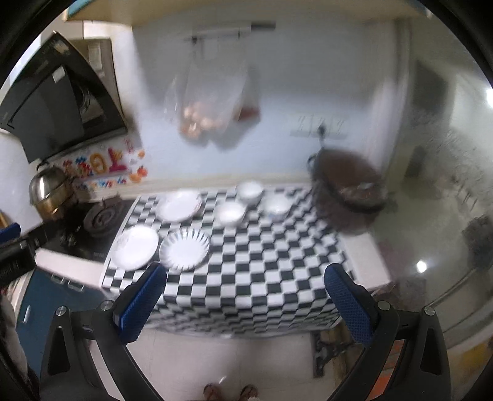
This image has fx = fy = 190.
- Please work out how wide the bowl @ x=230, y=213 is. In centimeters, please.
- Around 11.2 cm.
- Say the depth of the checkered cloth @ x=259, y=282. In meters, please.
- Around 0.531 m.
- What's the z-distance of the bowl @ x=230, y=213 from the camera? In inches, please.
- Around 27.6 in.
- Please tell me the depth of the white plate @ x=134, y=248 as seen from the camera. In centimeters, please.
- Around 62.3 cm.
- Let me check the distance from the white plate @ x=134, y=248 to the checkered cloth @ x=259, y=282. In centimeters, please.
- Around 47.3 cm.
